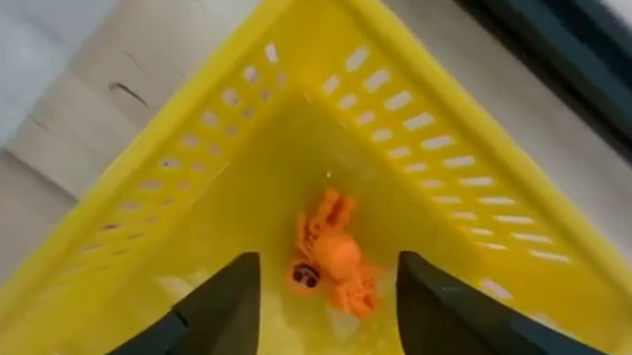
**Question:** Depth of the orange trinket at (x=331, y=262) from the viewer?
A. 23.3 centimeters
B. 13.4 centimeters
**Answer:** B

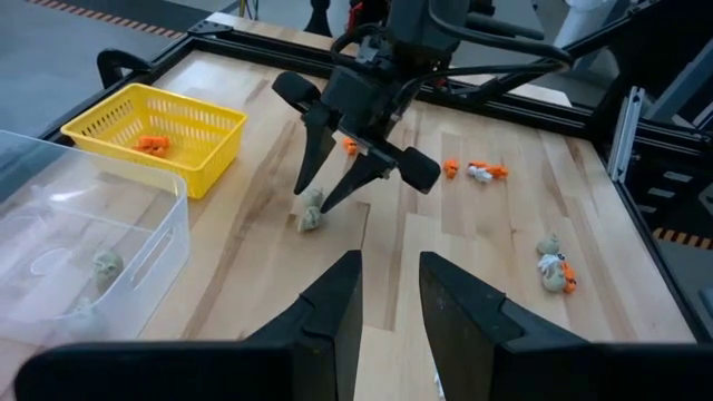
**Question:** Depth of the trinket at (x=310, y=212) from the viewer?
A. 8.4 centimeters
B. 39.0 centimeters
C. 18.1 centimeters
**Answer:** B

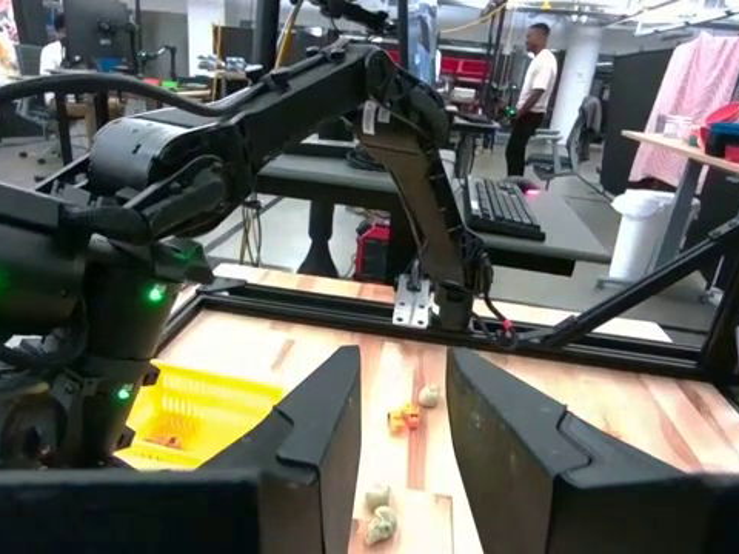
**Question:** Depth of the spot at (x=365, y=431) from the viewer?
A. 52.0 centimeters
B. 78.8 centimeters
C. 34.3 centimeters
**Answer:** A

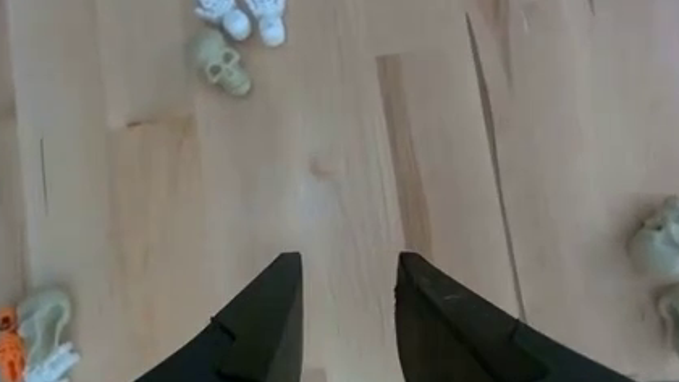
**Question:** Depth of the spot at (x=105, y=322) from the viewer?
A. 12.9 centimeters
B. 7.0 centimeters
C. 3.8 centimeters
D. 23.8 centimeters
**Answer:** D

